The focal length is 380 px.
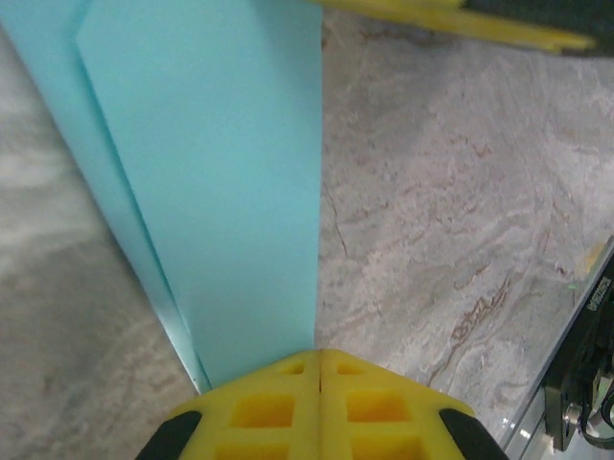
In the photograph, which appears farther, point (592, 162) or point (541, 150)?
point (592, 162)

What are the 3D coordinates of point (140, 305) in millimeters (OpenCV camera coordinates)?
(-30, 13, 66)

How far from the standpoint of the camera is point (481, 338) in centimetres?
16.1

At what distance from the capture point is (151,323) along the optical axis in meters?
0.067

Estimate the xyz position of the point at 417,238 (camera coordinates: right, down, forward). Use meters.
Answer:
(0.034, 0.002, 0.119)

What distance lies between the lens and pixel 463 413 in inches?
2.44

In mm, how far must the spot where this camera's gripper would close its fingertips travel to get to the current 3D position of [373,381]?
23

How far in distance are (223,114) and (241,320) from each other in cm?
4.1

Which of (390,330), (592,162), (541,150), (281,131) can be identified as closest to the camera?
(281,131)

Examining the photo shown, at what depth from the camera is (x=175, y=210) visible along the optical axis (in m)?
0.066

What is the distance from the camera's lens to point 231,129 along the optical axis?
7.1 centimetres

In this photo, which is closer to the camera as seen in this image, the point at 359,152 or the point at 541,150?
the point at 359,152

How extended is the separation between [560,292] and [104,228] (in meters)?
0.256

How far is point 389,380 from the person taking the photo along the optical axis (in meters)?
0.073

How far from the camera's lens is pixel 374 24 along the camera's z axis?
9.4cm

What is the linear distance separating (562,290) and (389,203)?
189 millimetres

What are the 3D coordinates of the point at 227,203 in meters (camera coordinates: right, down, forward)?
(-0.016, -0.005, 0.073)

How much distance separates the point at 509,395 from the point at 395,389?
0.162 metres

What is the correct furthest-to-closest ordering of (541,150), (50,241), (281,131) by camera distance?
(541,150) → (281,131) → (50,241)

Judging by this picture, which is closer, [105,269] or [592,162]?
[105,269]

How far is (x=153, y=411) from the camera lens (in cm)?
7.0

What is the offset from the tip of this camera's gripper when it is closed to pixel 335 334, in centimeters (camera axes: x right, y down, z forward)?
(0.5, -0.7, 0.7)

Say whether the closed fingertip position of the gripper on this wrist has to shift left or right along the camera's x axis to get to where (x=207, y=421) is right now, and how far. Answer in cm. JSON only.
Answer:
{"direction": "left", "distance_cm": 1.8}

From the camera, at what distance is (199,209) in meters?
0.069

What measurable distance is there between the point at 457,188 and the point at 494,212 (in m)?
0.034

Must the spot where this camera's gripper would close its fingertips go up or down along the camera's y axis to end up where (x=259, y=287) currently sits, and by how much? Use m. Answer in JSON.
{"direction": "up", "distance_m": 0.023}

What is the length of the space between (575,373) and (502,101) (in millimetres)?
206
